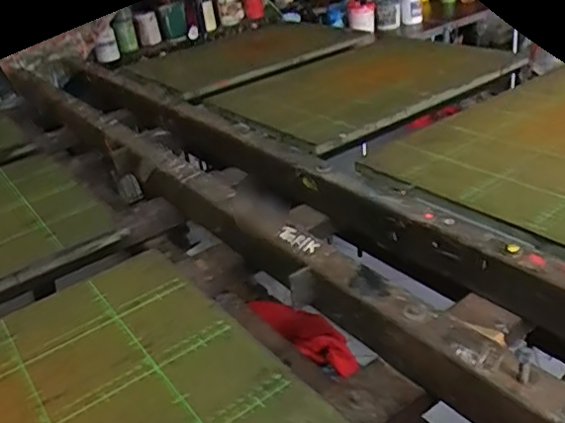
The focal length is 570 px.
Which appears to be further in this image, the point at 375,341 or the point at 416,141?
the point at 416,141

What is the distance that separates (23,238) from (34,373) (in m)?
0.31

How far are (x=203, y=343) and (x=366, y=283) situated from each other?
0.565 feet

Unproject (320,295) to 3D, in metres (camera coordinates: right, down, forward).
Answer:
(0.039, 0.086, 0.581)

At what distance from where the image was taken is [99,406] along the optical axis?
508 millimetres

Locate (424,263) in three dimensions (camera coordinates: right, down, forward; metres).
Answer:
(0.162, 0.059, 0.642)

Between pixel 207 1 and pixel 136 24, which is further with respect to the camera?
pixel 207 1

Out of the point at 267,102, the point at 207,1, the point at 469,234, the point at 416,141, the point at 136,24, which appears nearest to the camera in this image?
the point at 469,234

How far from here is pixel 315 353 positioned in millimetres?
1197

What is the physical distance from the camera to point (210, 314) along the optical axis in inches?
23.01

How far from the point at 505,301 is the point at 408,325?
14.6cm

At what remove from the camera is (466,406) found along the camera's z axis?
1.507 feet

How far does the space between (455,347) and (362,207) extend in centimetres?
25.8

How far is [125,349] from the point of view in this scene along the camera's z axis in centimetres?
55.6

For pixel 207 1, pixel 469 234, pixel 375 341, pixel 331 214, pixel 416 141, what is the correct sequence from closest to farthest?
1. pixel 375 341
2. pixel 469 234
3. pixel 331 214
4. pixel 416 141
5. pixel 207 1

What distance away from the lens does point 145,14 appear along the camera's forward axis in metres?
2.23

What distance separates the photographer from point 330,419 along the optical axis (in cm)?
45.9

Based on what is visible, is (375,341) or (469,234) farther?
(469,234)

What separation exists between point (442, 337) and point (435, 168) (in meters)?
0.40

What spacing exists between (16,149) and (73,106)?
0.15 meters

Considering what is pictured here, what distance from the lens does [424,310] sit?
0.49m

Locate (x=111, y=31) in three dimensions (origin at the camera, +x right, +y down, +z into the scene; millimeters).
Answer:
(-612, -646, 2025)

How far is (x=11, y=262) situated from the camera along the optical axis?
0.86 meters
